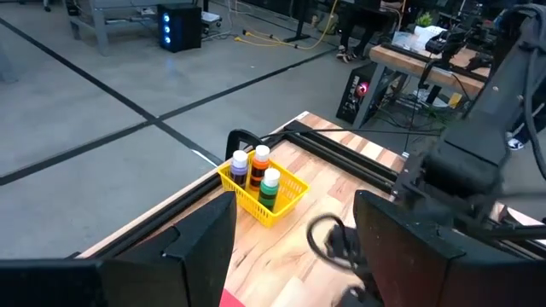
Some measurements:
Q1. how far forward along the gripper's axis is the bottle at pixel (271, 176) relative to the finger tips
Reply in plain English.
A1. Projected onto the approach axis, the distance from the fingertips to the bottle at pixel (271, 176) comes to 0.349 m.

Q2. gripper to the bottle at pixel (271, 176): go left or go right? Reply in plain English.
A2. Measured against the claw, the bottle at pixel (271, 176) lies left.

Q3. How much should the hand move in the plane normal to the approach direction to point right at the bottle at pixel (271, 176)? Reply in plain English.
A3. To center the bottle at pixel (271, 176) on the tool axis, the gripper moves 0.017 m left and 0.144 m down.

